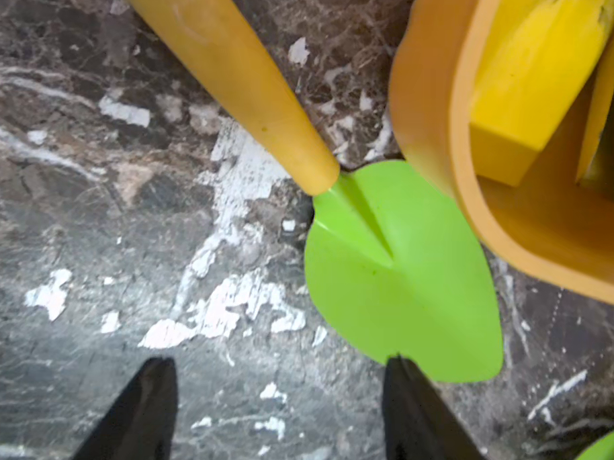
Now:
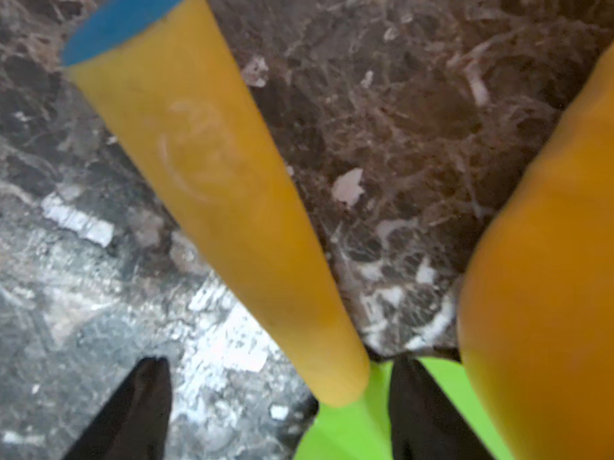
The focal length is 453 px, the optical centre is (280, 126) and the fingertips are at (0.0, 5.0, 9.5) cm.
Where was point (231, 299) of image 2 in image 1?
[238, 147]
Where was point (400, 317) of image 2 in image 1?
[355, 137]
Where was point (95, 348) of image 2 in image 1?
[154, 202]
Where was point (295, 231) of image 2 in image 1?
[264, 59]
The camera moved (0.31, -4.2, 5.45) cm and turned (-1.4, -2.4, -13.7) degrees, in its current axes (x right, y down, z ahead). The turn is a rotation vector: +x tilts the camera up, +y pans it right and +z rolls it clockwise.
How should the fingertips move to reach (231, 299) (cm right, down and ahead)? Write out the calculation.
In image 1: (238, 147)
Lens distortion: small
Corrected for the turn = (238, 147) rotated by (1.4, 2.4, 13.7) degrees = (254, 128)
Disparity in y = 128 − 299 = -171 px
Pixels from centre = 128 − 126 = 2 px
Depth = (focal length × move down − pixels from centre × move ahead) / disparity = (453 × (-4.2) − 2 × 5.45) / (-171) = (-1902.6 − 10.9) / (-171) = -1913.5 / (-171) = 11.2 cm
Right of the camera ≈ -1.2 cm
Down from the camera ≈ 4.0 cm
From the fingertips = (right, down, depth) − fingertips = (-1.2, 4.0, 11.2) − (0.0, 5.0, 9.5) = (-1.2, -1.0, 1.7) cm
Between the fingers? no
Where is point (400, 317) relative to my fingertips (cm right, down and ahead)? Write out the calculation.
In image 1: (355, 137)
Lens distortion: small
Corrected for the turn = (355, 137) rotated by (1.4, 2.4, 13.7) degrees = (371, 146)
Disparity in y = 146 − 317 = -171 px
Pixels from centre = 146 − 126 = 20 px
Depth = (focal length × move down − pixels from centre × move ahead) / disparity = (453 × (-4.2) − 20 × 5.45) / (-171) = (-1902.6 − 109) / (-171) = -2011.6 / (-171) = 11.8 cm
Right of the camera ≈ 3.1 cm
Down from the camera ≈ 4.7 cm
From the fingertips = (right, down, depth) − fingertips = (3.1, 4.7, 11.8) − (0.0, 5.0, 9.5) = (3.1, -0.3, 2.3) cm
Between the fingers? no
